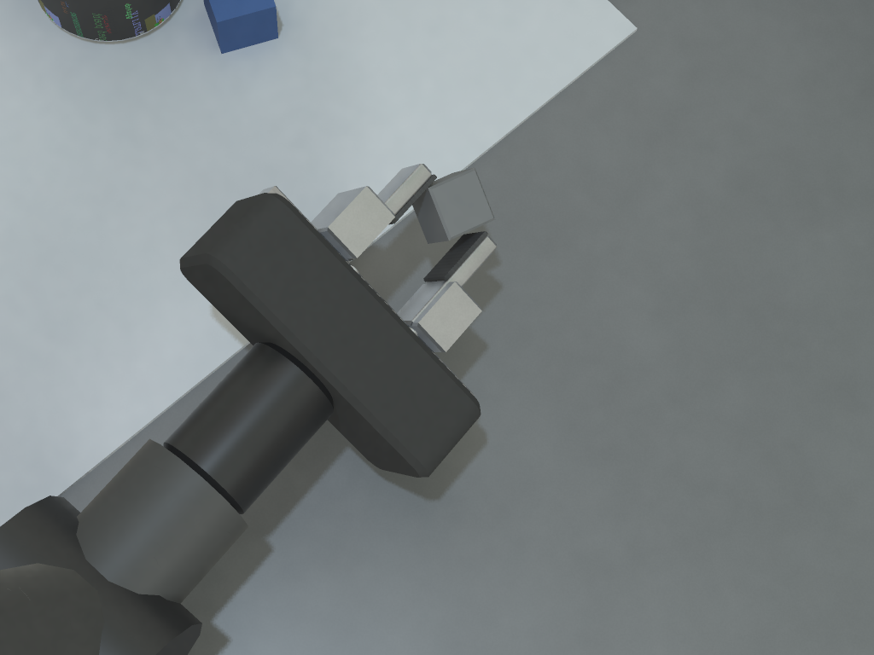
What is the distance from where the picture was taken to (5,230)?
2.156 ft

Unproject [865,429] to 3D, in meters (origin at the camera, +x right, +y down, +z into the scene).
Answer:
(0.196, 0.046, 0.655)

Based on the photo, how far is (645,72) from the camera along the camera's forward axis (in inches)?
27.94

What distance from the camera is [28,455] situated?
62.3 centimetres

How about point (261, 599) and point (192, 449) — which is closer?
point (192, 449)

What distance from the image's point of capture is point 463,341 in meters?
0.66

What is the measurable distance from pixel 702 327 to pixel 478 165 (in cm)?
13.1

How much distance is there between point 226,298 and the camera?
0.55 metres

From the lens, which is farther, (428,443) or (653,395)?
(653,395)

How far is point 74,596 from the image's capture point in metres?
0.48

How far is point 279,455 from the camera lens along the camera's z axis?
0.54m

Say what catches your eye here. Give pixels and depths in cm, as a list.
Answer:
- cube (452,206): 57.8 cm

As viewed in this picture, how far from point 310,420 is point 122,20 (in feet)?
0.79

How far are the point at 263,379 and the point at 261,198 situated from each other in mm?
68

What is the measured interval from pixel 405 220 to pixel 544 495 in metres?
0.14

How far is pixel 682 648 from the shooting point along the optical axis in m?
0.62

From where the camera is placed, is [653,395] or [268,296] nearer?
[268,296]

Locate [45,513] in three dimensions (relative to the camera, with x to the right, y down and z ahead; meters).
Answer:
(-0.141, 0.067, 0.516)
